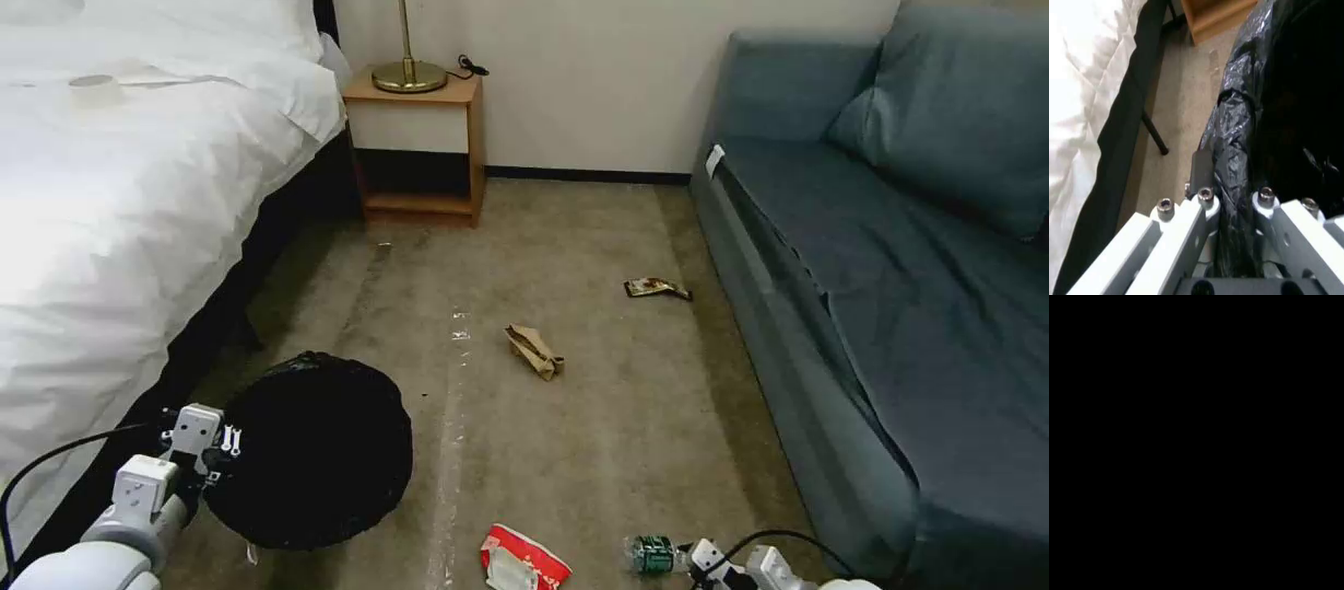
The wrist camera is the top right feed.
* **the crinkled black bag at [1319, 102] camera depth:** 7 in
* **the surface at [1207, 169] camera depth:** 4 in
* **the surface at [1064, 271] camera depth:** 11 in
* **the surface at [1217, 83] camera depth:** 35 in
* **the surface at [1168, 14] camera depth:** 58 in
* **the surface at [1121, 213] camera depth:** 28 in
